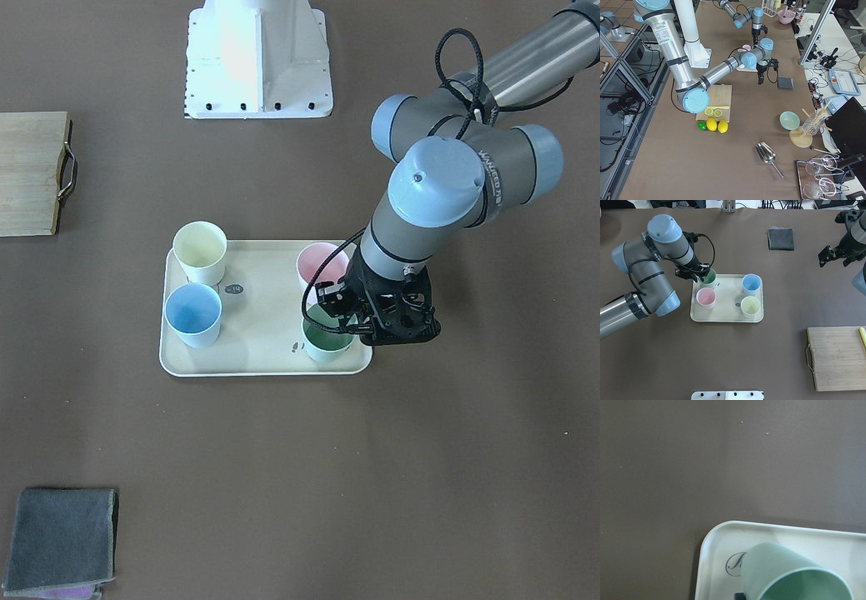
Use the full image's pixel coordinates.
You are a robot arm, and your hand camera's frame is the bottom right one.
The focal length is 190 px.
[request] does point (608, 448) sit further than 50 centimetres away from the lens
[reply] no
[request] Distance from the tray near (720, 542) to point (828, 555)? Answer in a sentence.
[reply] The direct distance between point (828, 555) and the tray near (720, 542) works out to 13.1 centimetres.
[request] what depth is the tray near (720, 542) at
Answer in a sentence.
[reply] As far as I can tell, the tray near (720, 542) is 21.4 centimetres from the camera.
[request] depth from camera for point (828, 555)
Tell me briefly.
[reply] The depth at point (828, 555) is 23.3 centimetres.
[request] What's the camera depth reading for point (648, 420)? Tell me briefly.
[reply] Measured from the camera, point (648, 420) is 20.1 centimetres away.
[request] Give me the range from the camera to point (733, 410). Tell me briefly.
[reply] The distance between the lens and point (733, 410) is 21.5 centimetres.
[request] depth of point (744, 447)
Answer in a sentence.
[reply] Relative to the camera, point (744, 447) sits at a depth of 21.8 centimetres.
